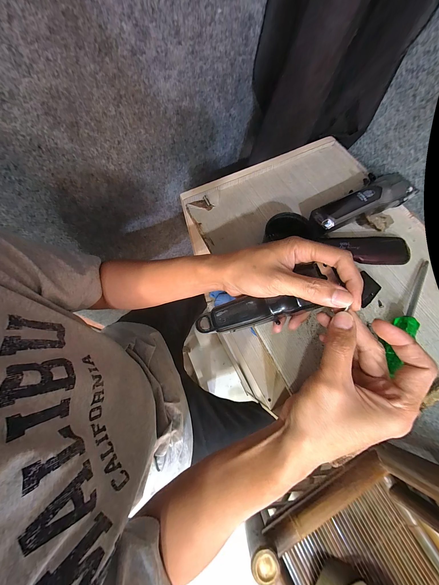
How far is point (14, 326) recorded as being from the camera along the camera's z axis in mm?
212

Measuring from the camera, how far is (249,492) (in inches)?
8.34

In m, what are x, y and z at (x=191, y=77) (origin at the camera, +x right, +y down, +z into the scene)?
(-0.041, -0.318, 0.314)

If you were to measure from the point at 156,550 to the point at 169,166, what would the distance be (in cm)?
57.1

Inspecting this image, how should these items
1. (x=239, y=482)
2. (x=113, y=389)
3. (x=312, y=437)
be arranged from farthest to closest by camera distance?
1. (x=113, y=389)
2. (x=239, y=482)
3. (x=312, y=437)

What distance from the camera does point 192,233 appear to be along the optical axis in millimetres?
411

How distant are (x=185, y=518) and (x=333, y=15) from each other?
54.7cm

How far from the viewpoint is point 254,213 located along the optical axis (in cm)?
33.7

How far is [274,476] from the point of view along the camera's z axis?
0.641 feet

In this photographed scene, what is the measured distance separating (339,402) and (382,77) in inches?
15.33

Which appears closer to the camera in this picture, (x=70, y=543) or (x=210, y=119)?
(x=70, y=543)

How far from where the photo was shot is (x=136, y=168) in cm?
39.1

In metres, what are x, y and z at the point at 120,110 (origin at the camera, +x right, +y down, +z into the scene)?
(-0.145, -0.266, 0.310)

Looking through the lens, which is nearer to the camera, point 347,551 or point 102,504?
point 102,504

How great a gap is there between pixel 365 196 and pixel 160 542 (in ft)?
1.681

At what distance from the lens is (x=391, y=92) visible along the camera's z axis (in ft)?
1.019

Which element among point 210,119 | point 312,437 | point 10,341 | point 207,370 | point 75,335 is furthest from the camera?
point 207,370

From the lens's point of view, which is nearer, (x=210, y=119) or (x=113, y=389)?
(x=113, y=389)

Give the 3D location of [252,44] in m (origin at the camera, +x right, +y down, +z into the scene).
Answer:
(0.049, -0.372, 0.319)

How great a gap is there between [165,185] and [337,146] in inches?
13.17

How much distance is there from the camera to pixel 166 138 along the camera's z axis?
37.0 centimetres

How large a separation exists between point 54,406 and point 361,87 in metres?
0.549

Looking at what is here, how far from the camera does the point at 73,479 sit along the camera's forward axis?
0.203 m
